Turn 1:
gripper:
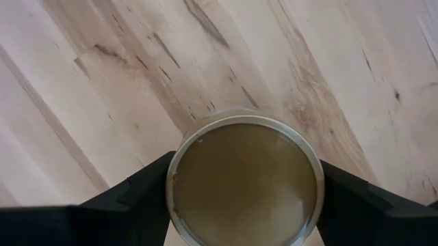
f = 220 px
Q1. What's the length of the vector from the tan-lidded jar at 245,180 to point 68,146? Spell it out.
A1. eight inches

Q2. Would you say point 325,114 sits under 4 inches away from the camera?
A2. no

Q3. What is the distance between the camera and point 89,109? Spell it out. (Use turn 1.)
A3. eight inches

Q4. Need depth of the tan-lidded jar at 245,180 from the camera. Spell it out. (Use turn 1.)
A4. three inches

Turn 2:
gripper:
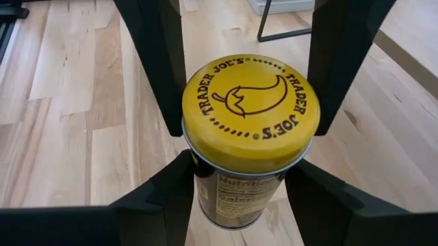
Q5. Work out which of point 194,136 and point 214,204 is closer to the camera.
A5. point 194,136

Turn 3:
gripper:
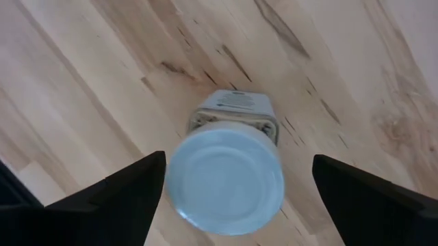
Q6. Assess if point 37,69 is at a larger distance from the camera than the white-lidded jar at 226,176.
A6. yes

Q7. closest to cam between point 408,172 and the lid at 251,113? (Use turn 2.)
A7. the lid at 251,113

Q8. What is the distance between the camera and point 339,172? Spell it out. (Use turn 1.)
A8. three inches

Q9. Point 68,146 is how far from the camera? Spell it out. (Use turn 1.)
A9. eight inches

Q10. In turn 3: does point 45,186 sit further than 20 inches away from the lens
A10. no

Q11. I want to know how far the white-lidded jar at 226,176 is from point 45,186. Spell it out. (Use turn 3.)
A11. ten inches

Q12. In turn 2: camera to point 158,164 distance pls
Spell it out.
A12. eleven inches

